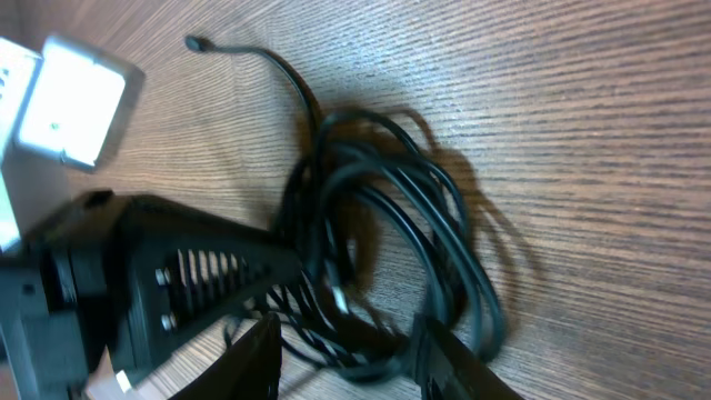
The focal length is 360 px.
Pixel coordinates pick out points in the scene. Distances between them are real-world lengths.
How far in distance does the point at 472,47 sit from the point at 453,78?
0.01 m

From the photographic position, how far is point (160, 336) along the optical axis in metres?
0.14

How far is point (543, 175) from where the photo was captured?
116 mm

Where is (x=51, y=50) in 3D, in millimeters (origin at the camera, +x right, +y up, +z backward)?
(-97, 48, -115)

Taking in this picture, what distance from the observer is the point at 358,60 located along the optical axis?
0.518 ft

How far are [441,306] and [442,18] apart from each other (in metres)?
0.11

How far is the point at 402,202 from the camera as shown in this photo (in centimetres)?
15.2

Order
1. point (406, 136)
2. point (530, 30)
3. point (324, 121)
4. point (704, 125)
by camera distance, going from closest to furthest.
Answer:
point (704, 125) < point (530, 30) < point (406, 136) < point (324, 121)

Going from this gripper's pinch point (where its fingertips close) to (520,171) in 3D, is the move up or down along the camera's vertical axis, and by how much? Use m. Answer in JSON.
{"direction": "up", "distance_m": 0.044}

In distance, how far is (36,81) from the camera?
4.55 inches

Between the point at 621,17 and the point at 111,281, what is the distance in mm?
180

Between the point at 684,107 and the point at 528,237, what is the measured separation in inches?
2.12

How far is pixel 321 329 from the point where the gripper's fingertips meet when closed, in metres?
0.10

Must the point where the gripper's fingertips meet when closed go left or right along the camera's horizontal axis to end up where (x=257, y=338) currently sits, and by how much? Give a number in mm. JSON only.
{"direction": "left", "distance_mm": 20}

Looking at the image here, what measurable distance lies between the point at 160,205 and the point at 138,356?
65mm

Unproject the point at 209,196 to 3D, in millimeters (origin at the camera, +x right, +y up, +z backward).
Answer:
(-103, 2, -259)

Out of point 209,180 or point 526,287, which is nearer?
point 526,287

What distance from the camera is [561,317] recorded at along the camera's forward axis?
118mm

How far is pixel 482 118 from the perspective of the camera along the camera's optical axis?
126mm

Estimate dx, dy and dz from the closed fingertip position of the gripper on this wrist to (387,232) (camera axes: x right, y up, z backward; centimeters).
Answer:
(1.6, 2.0, -6.5)

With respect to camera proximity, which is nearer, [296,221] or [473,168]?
[473,168]

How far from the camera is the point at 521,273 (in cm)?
12.5

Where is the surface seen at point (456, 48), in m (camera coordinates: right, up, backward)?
(0.037, 0.054, -0.129)

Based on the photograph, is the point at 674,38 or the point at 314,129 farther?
the point at 314,129

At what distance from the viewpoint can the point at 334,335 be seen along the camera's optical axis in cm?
18.4

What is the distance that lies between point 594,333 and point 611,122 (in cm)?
6.5

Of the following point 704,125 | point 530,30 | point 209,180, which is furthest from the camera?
point 209,180
